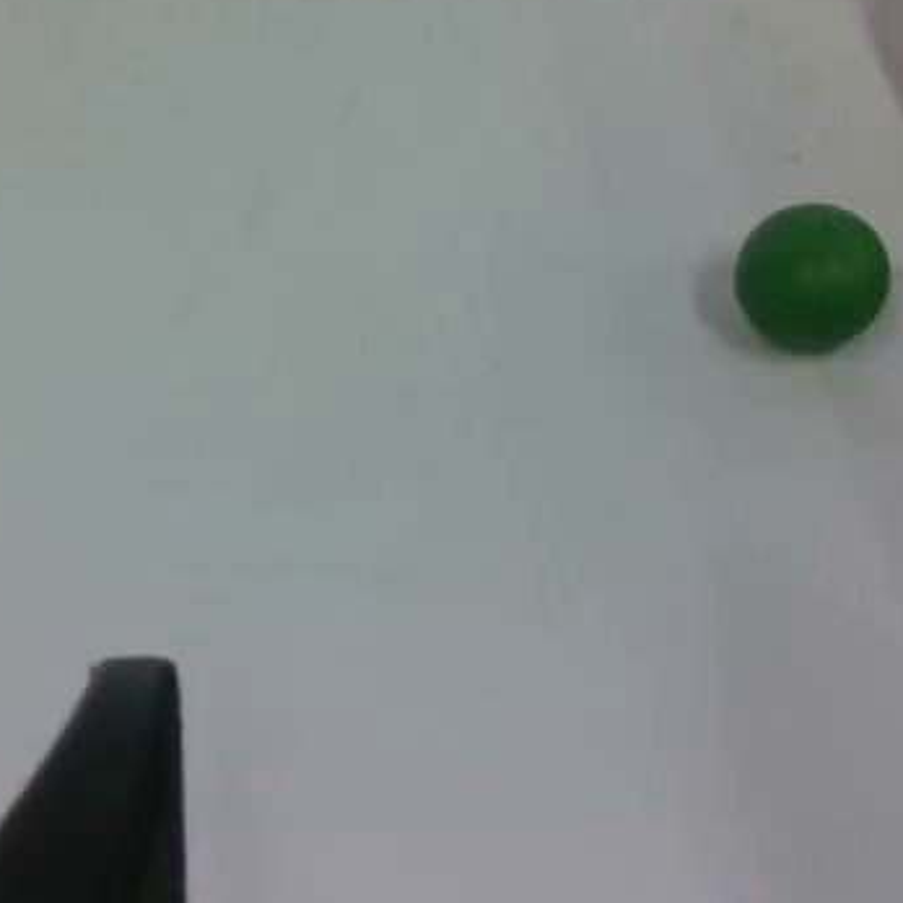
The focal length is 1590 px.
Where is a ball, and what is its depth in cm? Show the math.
Pixel: (808, 281)
Endpoints: (813, 203), (813, 354)
Span in the image = 354 - 203 = 151 px
Actual span ~ 4.5 cm
Distance from the camera = focal length * actual span / span in the image = 1590 * 4.5 / 151 = 47.4 cm
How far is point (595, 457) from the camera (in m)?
0.46
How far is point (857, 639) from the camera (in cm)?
42.5
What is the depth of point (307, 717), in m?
0.41
